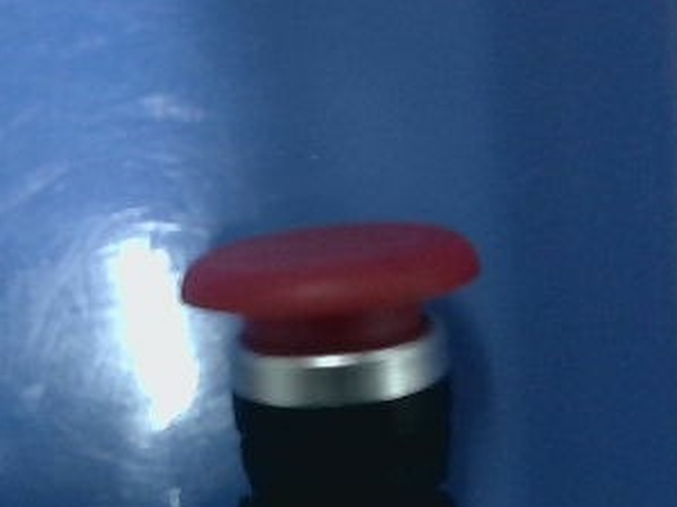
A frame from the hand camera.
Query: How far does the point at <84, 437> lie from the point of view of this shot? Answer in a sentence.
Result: The point at <84, 437> appears at a camera distance of 152mm.
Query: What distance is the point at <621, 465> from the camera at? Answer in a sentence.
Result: In camera coordinates, the point at <621, 465> has a depth of 157mm.
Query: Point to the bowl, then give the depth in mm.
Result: No bowl in view, so I can't say.
